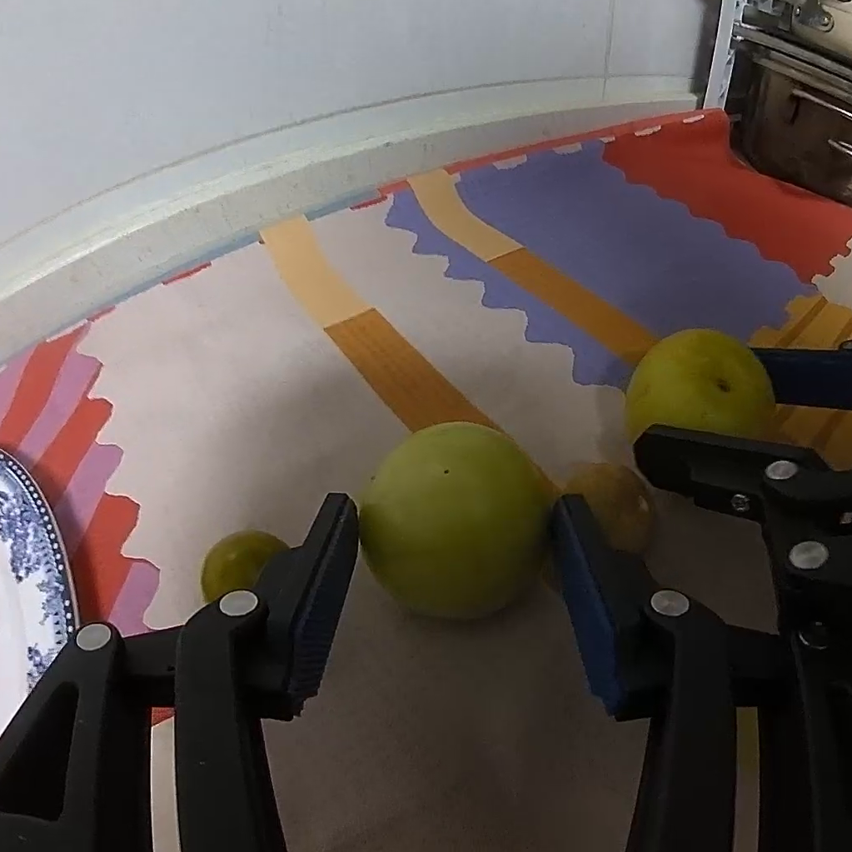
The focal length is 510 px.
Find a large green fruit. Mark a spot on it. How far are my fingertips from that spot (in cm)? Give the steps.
Where the fingertips would meet: at (456, 511), depth ≈ 13.1 cm
Large green fruit: at (454, 510), depth ≈ 9.8 cm
Ahead = object depth - fingertip depth = 9.8 - 13.1 = -3.3 cm
Right of the fingertips ≈ 0.0 cm
Down from the fingertips ≈ -0.9 cm
Total distance = √(ahead² + right² + down²) = √((-3.3)² + 0.0² + (-0.9)²) = 3.4 cm
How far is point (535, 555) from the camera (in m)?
0.10
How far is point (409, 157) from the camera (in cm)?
26.9
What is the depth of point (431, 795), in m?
0.09
